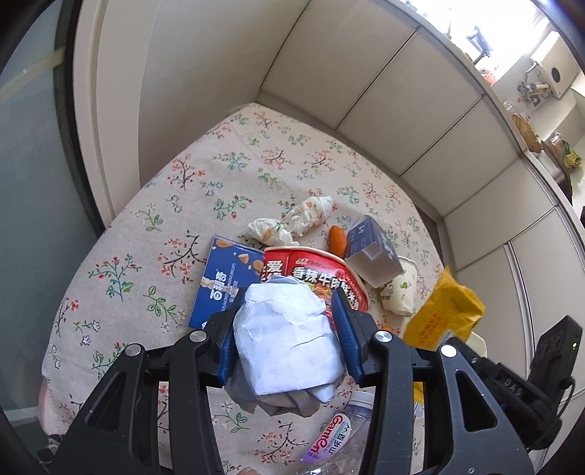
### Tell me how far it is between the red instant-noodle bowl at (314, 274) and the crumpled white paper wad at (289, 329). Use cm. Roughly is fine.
14 cm

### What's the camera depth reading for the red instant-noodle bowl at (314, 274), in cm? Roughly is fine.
22 cm

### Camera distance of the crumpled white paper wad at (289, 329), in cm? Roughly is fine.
8 cm

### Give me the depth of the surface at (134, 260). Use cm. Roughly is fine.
18 cm

